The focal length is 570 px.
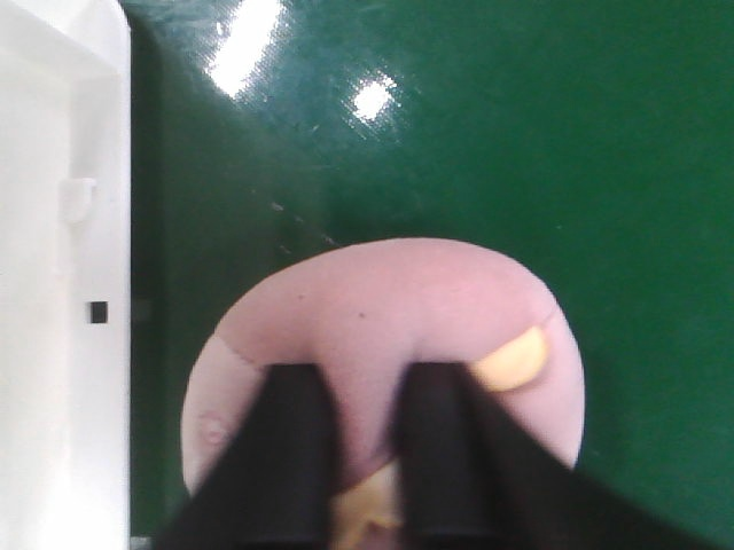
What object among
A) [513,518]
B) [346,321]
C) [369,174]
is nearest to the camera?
[513,518]

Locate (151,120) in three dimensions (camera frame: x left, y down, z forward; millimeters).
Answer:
(67, -42, 179)

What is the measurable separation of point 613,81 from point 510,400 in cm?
9.1

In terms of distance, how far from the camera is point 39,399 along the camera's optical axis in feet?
0.58

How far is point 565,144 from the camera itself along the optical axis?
0.502 ft

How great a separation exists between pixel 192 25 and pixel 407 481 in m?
0.16

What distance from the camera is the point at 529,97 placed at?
15.6cm

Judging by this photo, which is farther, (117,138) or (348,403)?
(117,138)

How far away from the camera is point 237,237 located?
171 millimetres

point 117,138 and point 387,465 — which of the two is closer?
point 387,465

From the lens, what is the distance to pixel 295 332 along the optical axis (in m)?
0.11

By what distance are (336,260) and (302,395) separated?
0.112ft

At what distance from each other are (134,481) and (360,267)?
113 mm

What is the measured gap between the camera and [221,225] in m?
0.17

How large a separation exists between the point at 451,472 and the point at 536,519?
0.062ft

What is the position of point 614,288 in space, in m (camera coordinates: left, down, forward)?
(-0.063, 0.008, 0.145)

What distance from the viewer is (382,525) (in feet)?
0.33

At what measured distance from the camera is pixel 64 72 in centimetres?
17.3

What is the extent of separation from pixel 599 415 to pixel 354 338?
0.238 feet

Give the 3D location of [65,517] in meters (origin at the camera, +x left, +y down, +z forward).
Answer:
(0.093, 0.081, 0.178)

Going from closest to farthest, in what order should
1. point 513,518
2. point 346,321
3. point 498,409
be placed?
point 513,518
point 498,409
point 346,321

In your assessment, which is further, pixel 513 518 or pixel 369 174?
pixel 369 174

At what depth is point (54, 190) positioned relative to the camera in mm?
177
